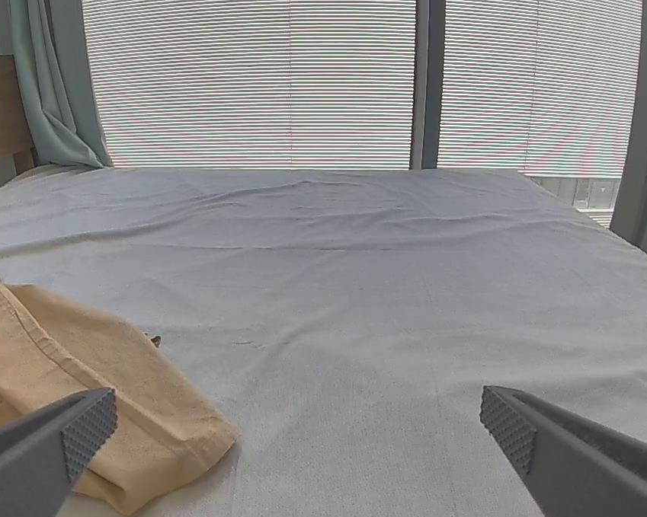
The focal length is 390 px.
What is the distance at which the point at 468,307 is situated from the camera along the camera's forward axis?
2.066ft

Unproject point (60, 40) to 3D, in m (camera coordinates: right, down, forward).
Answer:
(-0.974, -0.775, 1.126)

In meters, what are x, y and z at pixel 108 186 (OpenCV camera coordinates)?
(-0.712, -0.224, 1.182)

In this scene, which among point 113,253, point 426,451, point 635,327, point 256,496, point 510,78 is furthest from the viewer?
point 510,78

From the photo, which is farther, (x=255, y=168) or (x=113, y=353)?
(x=255, y=168)

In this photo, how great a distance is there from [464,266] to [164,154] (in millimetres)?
1229

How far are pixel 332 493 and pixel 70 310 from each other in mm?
367

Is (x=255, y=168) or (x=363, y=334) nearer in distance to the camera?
(x=363, y=334)

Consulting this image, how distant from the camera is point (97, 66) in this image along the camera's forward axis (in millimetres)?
1280

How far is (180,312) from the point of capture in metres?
0.604

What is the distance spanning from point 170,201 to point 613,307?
3.536 feet

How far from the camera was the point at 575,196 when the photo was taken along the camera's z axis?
1.534 m

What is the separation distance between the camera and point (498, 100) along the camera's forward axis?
1.364m

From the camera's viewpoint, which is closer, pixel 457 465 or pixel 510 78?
pixel 457 465

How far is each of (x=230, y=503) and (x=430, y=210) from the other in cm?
86.2

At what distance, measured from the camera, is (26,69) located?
3.663 ft

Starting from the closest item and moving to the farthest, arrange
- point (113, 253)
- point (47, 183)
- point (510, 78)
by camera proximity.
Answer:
point (113, 253) → point (47, 183) → point (510, 78)

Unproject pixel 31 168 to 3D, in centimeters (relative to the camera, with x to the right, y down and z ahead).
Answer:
(-115.9, -32.2, 129.8)

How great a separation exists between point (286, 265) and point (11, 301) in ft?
1.570

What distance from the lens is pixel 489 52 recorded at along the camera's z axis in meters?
1.285

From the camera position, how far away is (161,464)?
0.333 meters

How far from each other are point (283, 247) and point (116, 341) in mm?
441

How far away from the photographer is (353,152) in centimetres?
153.9
